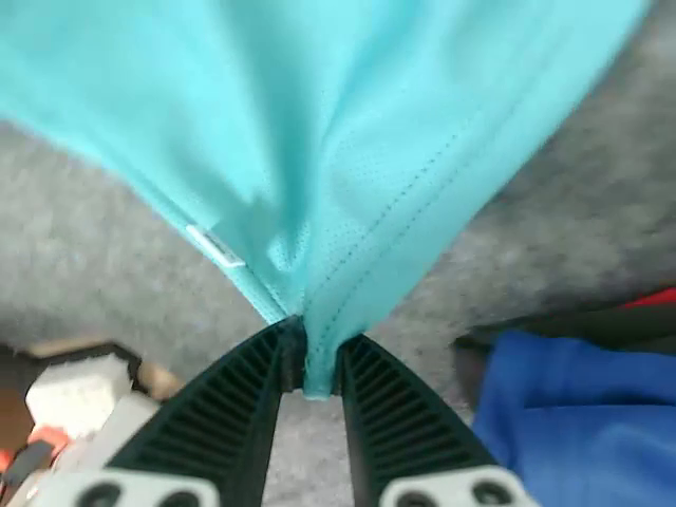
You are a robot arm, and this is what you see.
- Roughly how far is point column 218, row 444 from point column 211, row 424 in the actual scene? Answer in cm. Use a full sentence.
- Point column 211, row 424 lies at a distance from point column 218, row 444 of about 0.5 centimetres.
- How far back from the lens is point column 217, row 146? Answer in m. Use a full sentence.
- The depth of point column 217, row 146 is 0.154 metres.
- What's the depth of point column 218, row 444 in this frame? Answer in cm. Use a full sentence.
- Measured from the camera, point column 218, row 444 is 8.7 centimetres away.
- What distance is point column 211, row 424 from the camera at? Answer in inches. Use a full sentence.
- Point column 211, row 424 has a depth from the camera of 3.6 inches.
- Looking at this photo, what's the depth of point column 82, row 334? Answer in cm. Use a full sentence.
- From the lens, point column 82, row 334 is about 23.9 centimetres away.
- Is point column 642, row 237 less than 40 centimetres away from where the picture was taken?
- yes
